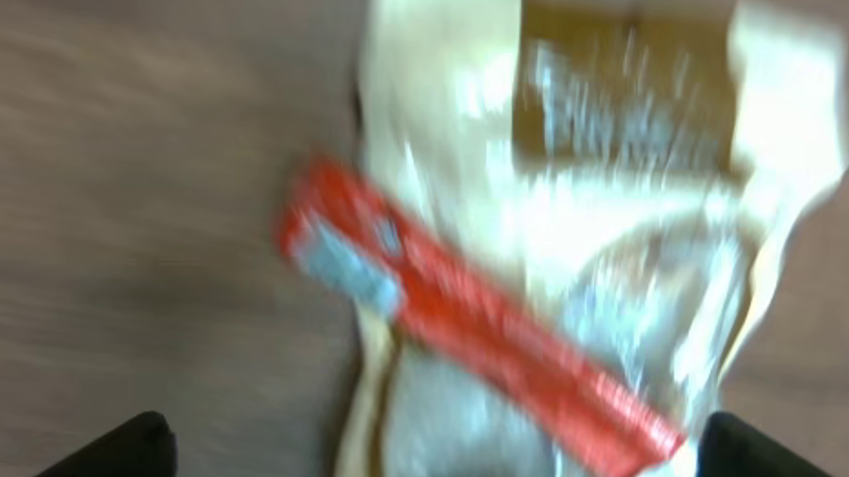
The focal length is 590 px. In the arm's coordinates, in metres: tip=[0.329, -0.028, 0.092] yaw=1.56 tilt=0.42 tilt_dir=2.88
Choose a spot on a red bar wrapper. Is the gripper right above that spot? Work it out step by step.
Red bar wrapper: at (356, 244)
Spot straight below the gripper: (393, 333)
Offset right in the image ≈ -0.011 m
Offset up in the image ≈ 0.027 m
Image right, in the arm's axes = (cos(yaw), sin(yaw)) = (cos(1.56), sin(1.56)) = (0.011, 1.000)
Image up, in the arm's axes = (-sin(yaw), cos(yaw)) = (-1.000, 0.011)
Move = offset right × image right + offset up × image up = -0.011 × (0.011, 1.000) + 0.027 × (-1.000, 0.011) = (-0.027, -0.011) m
Target = tip + move = (0.329, -0.028) + (-0.027, -0.011) = (0.302, -0.039) m
Distance to move = √((-0.027)² + (-0.011)²) = 0.029 m
Lined up (within 0.02 m)? 0.029 ≥ 0.02, so no
